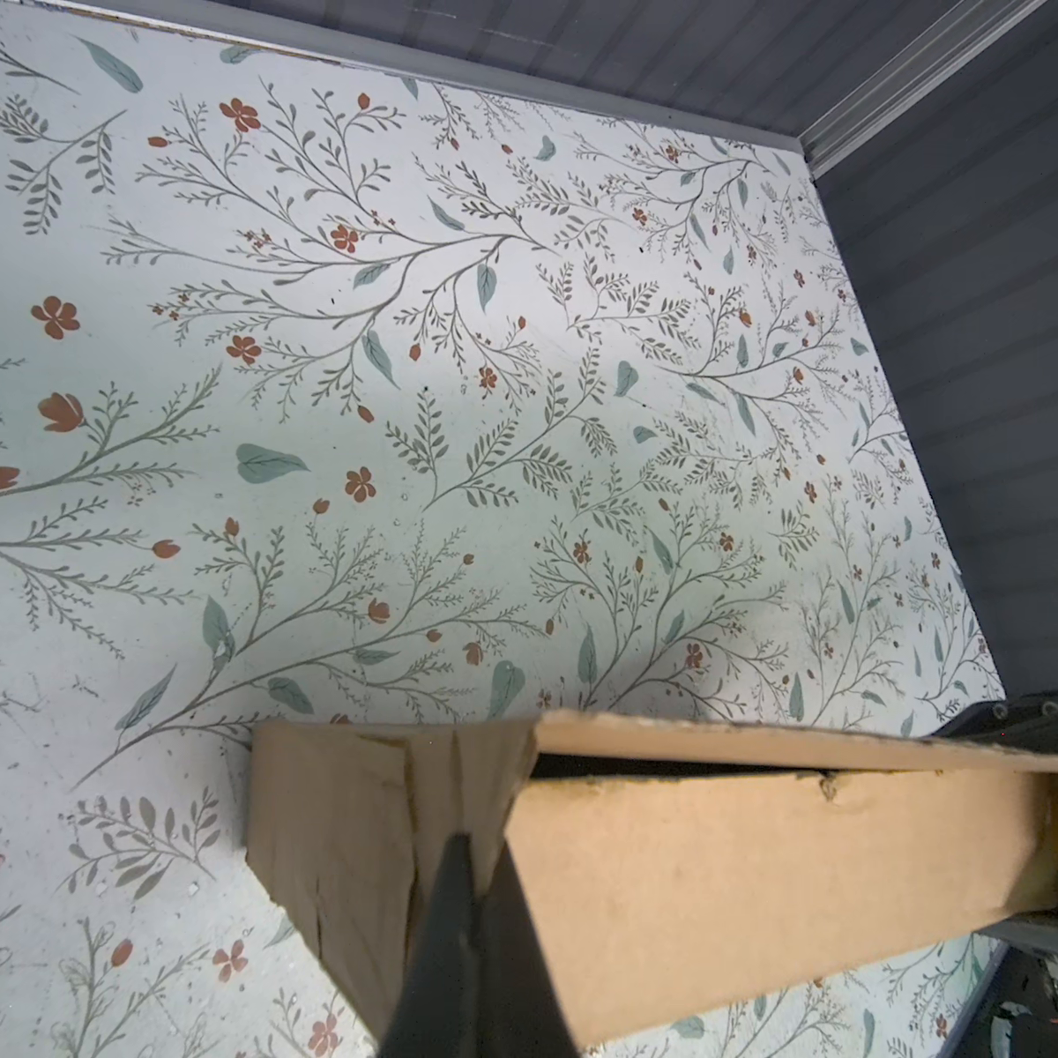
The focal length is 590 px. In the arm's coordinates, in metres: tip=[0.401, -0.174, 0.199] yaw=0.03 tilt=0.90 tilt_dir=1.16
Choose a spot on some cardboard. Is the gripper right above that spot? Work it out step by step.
Cardboard: pixel (828, 850)
Spot straight below the gripper: (396, 847)
Gap right in the picture ~ 0.121 m
Gap up in the picture ~ -0.009 m
Picture right, in the arm's axes = (cos(yaw), sin(yaw)) = (cos(0.03), sin(0.03)) = (1.000, 0.030)
Picture up, in the arm's axes = (-sin(yaw), cos(yaw)) = (-0.030, 1.000)
Move = gap right * picture right + gap up * picture up = 0.121 * (1.000, 0.030) + (-0.009) * (-0.030, 1.000) = (0.121, -0.005) m
Target = tip + move = (0.401, -0.174) + (0.121, -0.005) = (0.522, -0.179) m
Distance to move = sqrt(0.121**2 + (-0.005)**2) = 0.121 m
Lined up (within 0.02 m)? 0.121 >= 0.02, so no
